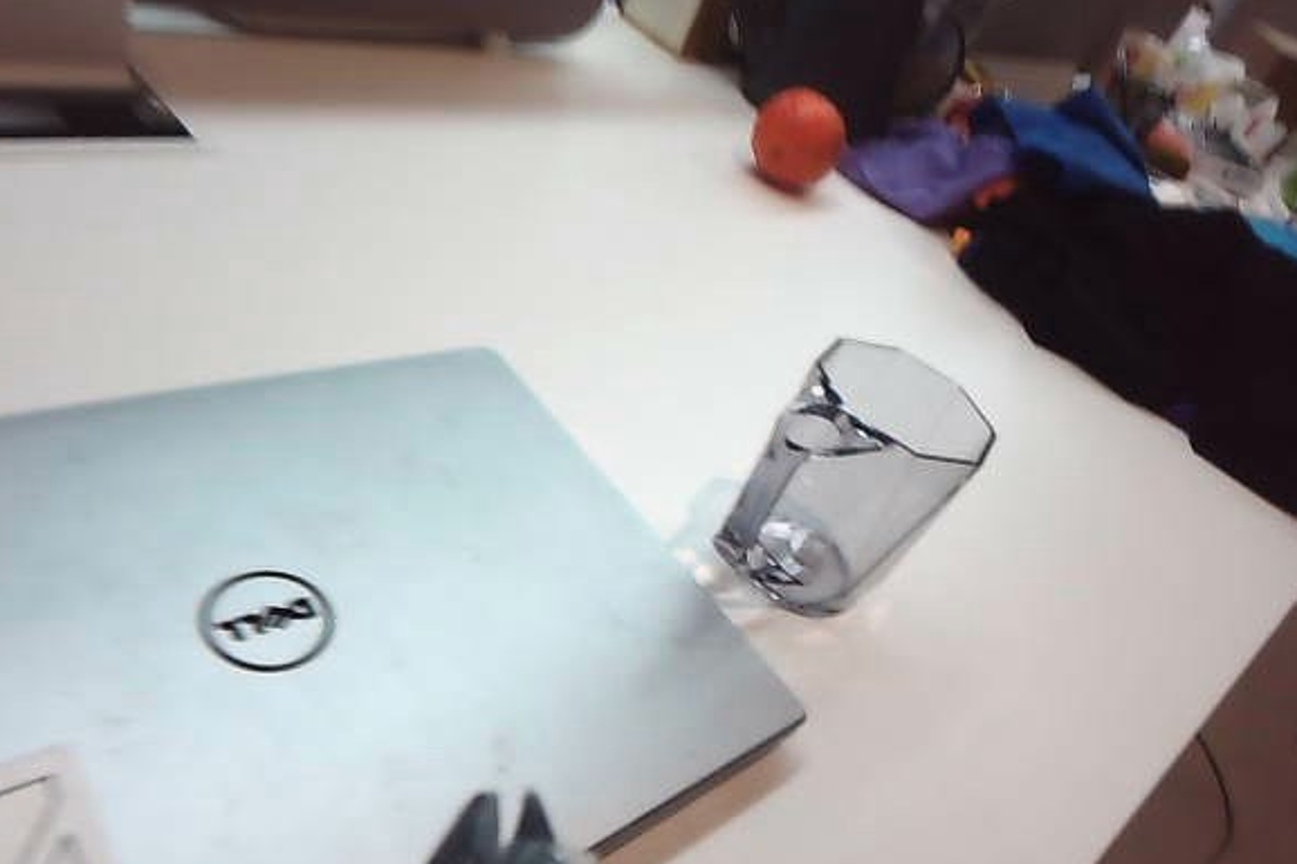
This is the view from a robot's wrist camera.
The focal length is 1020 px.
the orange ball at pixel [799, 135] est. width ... 7.5 centimeters
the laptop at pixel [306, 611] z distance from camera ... 33.4 centimeters
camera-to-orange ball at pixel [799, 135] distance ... 82.1 centimeters
